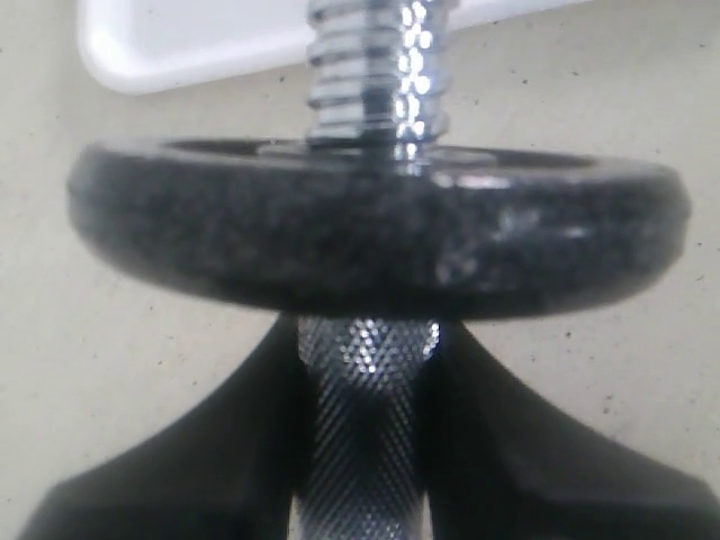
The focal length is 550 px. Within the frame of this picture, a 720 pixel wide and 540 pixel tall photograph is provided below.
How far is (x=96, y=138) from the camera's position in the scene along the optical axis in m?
0.240

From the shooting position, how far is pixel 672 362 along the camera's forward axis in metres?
0.167

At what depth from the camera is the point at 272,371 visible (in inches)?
3.62

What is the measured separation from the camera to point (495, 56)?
202 mm

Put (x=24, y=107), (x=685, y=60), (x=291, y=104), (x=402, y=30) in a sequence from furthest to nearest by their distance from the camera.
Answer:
(x=24, y=107) > (x=291, y=104) > (x=685, y=60) > (x=402, y=30)

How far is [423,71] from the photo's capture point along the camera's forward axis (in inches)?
3.41

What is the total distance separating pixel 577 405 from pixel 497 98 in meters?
0.106

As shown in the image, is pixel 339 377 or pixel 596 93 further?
pixel 596 93

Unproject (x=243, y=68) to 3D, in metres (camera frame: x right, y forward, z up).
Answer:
(-0.046, 0.225, 0.072)

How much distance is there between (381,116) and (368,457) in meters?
0.056

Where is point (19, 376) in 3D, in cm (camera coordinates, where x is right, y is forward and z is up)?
(-13.6, 22.5, -5.3)

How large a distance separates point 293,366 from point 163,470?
0.111ft

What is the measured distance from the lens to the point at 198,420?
7.8cm

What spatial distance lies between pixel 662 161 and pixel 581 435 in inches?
5.38

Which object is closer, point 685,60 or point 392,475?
point 392,475

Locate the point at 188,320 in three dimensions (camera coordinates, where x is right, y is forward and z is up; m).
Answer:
(-0.064, 0.210, -0.028)

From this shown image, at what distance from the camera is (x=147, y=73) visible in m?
0.234

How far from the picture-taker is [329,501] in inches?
3.76

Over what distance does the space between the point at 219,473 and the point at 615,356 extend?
0.471ft

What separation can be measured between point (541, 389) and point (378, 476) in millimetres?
98

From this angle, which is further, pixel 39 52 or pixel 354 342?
pixel 39 52

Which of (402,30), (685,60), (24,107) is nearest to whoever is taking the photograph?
(402,30)

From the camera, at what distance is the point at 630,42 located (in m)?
0.191
